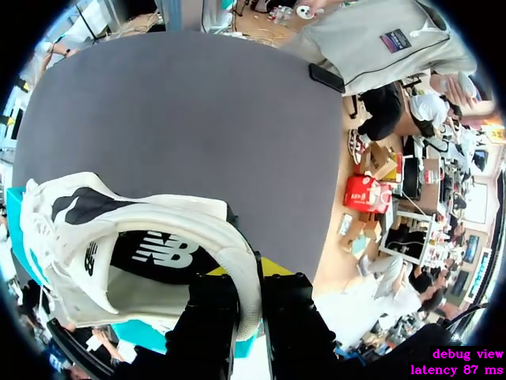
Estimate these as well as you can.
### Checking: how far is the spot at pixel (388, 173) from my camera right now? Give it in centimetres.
115.3 centimeters

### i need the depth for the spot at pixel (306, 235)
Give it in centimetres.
46.3 centimeters

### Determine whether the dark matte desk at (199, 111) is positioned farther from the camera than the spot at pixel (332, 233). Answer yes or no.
No

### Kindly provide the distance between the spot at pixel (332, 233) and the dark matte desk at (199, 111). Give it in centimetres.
147.3 centimeters

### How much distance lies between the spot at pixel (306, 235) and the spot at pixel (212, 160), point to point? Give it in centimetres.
33.1 centimeters

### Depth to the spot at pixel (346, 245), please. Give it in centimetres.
136.3 centimeters

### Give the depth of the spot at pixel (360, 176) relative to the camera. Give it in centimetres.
125.3 centimeters

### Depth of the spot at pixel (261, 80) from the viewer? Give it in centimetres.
40.1 centimeters

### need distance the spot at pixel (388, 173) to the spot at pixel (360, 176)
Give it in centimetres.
32.3 centimeters

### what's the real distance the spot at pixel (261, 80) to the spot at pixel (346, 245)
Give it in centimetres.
153.7 centimeters

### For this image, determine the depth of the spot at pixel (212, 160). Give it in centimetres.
38.7 centimeters

